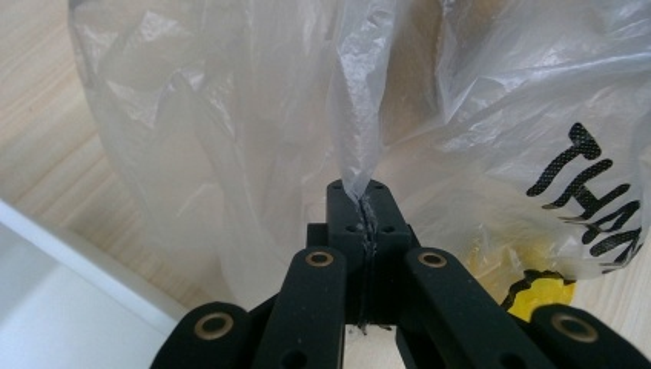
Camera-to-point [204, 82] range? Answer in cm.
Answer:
20.6
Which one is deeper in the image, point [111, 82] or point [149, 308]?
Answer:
point [111, 82]
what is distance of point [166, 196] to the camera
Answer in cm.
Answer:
18.5
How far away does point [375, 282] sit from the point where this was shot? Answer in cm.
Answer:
8.2
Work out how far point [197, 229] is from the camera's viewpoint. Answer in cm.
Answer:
18.2
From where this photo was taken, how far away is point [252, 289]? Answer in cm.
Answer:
17.8
